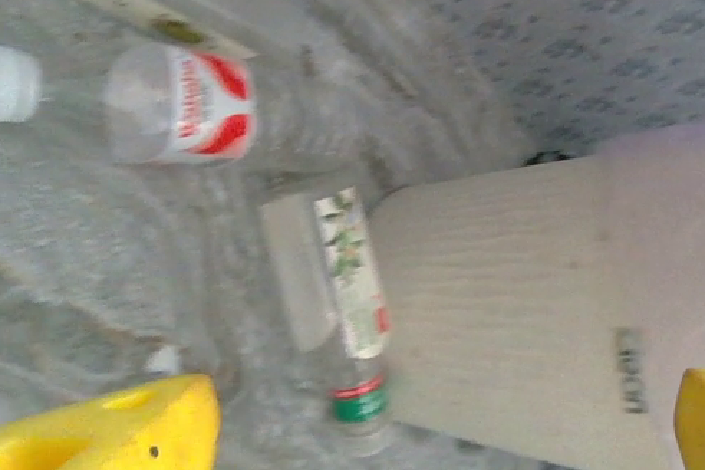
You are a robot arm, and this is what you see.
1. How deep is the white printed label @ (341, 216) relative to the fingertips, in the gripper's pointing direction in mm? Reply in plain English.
For the fingertips to be even with the white printed label @ (341, 216), the arm must advance 260 mm.
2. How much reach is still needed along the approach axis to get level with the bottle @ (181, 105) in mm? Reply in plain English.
Moving straight along its axis, the tool tip reaches the level of the bottle @ (181, 105) after 201 mm.
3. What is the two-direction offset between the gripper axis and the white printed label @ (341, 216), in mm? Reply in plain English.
To center the white printed label @ (341, 216) on the tool axis, the gripper moves 67 mm to the left and 103 mm down.
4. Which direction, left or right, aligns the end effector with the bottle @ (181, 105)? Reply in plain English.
Measured against the claw, the bottle @ (181, 105) lies left.
